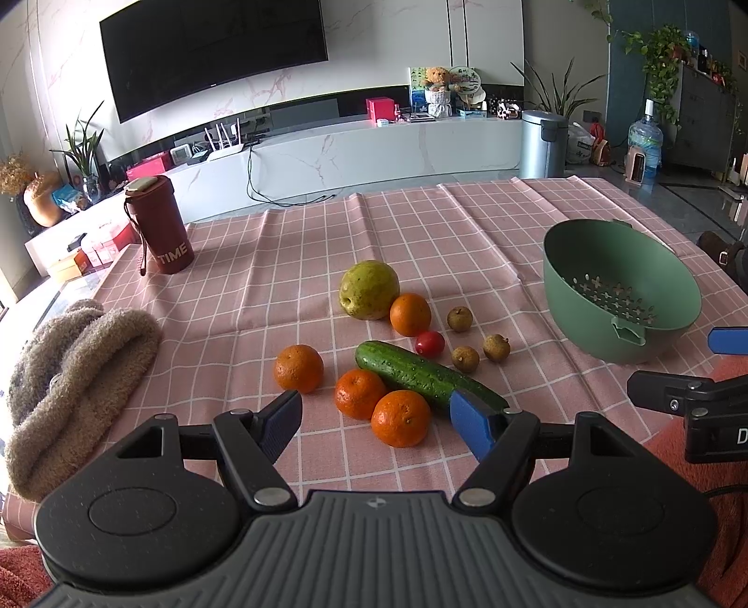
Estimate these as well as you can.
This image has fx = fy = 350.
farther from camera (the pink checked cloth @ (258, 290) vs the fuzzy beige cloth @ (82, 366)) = pink checked cloth
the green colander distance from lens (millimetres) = 367
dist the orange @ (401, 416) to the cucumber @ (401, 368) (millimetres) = 51
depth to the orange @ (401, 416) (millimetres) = 247
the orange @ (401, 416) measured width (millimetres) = 43
